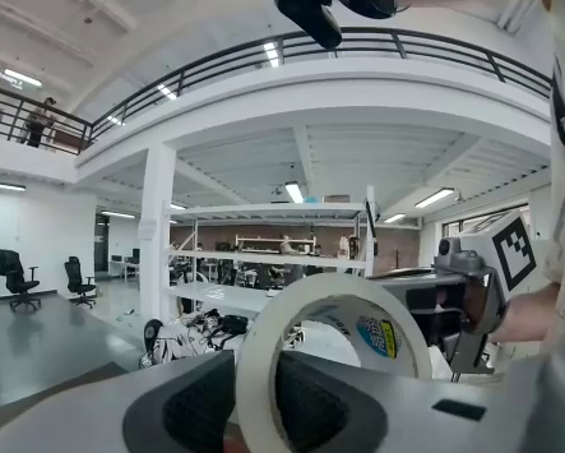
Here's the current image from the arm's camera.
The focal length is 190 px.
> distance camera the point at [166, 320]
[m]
I'd estimate 1.815 m.
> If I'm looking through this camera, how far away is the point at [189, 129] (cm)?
Around 180.3 cm.
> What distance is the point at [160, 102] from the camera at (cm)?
243.0 cm from the camera.
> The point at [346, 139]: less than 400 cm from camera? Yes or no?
Yes
